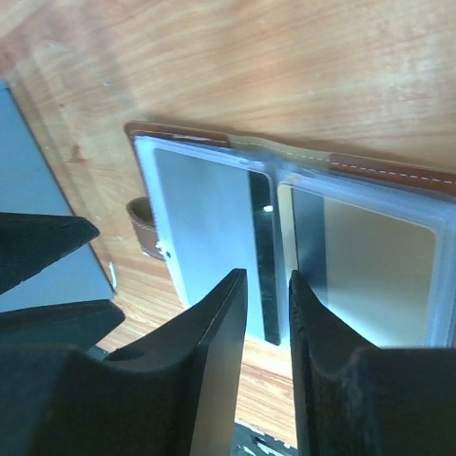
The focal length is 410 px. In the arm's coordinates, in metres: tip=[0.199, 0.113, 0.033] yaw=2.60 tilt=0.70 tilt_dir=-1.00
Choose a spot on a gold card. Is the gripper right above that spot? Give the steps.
Gold card: at (381, 275)
Where the gripper would land: (276, 269)
Gap right in the image: about 0.040 m
Gap up in the image: about 0.017 m
Image right, in the arm's axes = (cos(yaw), sin(yaw)) = (cos(2.60), sin(2.60)) = (-0.857, 0.516)
Image up, in the arm's axes = (-sin(yaw), cos(yaw)) = (-0.516, -0.857)
Move = gap right * image right + gap up * image up = 0.040 * (-0.857, 0.516) + 0.017 * (-0.516, -0.857) = (-0.043, 0.006) m
Goal = tip + move = (0.199, 0.113) + (-0.043, 0.006) = (0.156, 0.119) m
Distance to move = sqrt((-0.043)^2 + 0.006^2) = 0.043 m
Lined up (within 0.02 m)? 0.043 >= 0.02, so no
